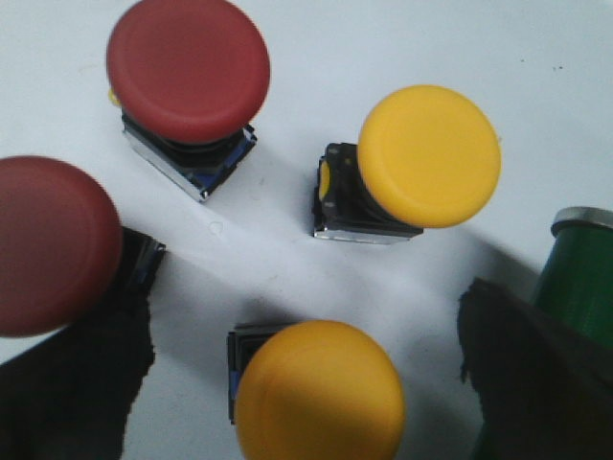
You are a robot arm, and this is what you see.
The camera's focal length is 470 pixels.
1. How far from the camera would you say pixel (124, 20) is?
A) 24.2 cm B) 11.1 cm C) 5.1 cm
B) 11.1 cm
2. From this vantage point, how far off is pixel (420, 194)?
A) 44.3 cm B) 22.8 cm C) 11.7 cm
C) 11.7 cm
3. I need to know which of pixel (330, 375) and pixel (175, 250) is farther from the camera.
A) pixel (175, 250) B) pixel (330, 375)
A) pixel (175, 250)
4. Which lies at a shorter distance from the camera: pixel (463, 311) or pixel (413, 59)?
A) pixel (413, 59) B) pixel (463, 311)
B) pixel (463, 311)
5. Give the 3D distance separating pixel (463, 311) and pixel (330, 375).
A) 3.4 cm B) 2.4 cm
A) 3.4 cm
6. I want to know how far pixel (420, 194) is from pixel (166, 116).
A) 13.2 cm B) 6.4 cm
B) 6.4 cm
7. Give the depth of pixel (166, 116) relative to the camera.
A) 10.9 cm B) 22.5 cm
A) 10.9 cm
